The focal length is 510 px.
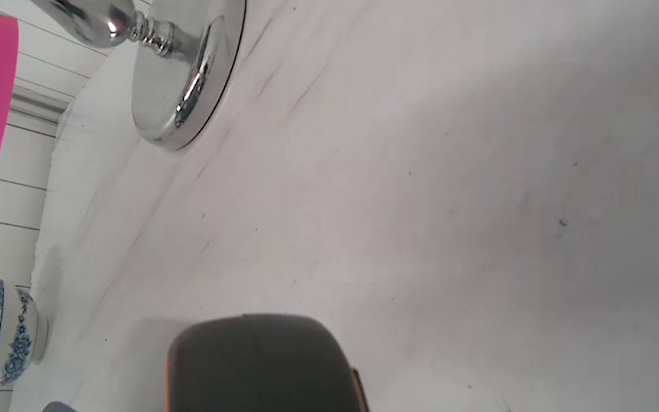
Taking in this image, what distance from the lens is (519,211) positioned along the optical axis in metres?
0.17

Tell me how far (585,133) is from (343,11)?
0.461 ft

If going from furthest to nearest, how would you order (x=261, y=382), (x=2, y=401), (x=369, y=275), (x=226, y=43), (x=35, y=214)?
(x=35, y=214) > (x=2, y=401) > (x=226, y=43) > (x=369, y=275) > (x=261, y=382)

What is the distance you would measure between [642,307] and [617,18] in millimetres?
77

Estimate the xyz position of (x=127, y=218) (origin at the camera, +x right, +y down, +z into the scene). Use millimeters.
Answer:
(-183, 11, 444)

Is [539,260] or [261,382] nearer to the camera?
[261,382]

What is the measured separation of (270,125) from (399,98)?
0.313 ft

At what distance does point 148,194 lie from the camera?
0.41 meters

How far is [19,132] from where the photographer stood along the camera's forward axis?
755mm

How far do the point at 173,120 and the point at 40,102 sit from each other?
53.1 centimetres

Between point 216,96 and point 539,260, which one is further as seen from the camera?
point 216,96

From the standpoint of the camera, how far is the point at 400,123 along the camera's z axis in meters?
0.21

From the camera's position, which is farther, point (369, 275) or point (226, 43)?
point (226, 43)

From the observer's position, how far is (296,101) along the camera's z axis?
27.4 centimetres

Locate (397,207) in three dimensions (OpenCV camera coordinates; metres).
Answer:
(0.025, 0.001, 0.207)

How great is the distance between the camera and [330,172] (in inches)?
9.54

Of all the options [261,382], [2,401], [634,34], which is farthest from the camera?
[2,401]

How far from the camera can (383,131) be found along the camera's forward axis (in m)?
0.22

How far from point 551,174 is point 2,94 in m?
0.22

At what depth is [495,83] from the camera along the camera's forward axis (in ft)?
0.61

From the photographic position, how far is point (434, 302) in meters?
0.19

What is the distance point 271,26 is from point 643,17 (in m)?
0.21

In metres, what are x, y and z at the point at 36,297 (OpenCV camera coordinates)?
(-0.397, 0.116, 0.653)
